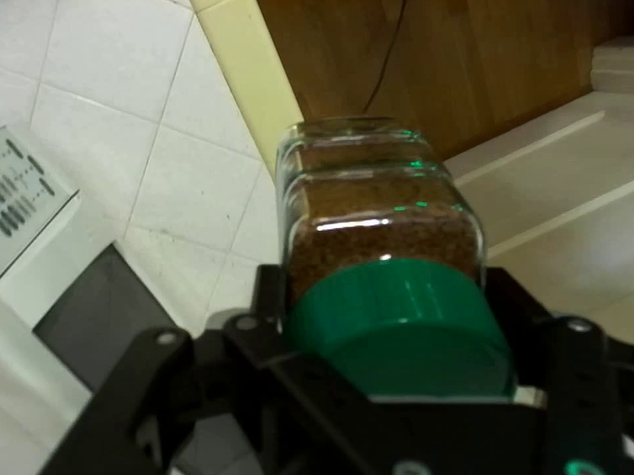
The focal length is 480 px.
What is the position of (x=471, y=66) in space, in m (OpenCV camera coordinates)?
(0.434, -0.484, 1.406)

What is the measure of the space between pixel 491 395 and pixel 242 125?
0.388 metres

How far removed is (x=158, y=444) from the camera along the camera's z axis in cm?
9.6

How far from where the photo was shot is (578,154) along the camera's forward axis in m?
1.305

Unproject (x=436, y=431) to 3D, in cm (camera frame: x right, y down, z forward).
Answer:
(2.1, 3.5, 8.9)

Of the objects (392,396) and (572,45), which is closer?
(392,396)

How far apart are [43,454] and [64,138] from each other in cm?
29.3

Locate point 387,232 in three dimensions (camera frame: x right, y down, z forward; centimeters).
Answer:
(2.1, -0.1, 14.7)

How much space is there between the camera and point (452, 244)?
0.149 meters

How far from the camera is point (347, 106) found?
4.485 ft

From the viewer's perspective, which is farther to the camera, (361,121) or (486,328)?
(361,121)

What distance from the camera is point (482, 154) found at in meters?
1.481

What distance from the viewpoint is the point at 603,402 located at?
90 millimetres

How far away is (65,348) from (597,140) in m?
1.411

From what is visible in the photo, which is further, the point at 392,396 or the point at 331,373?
the point at 392,396

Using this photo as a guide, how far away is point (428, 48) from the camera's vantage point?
1.359 m

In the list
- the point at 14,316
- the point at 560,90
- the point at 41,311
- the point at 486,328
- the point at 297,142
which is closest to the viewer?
the point at 486,328

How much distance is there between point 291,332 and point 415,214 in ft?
0.168

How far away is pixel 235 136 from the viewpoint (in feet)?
1.570

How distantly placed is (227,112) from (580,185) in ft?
3.251

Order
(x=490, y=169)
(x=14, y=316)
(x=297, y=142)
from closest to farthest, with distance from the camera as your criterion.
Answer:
(x=297, y=142) < (x=14, y=316) < (x=490, y=169)

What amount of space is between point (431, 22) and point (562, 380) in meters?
1.404

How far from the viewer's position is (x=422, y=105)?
4.652ft
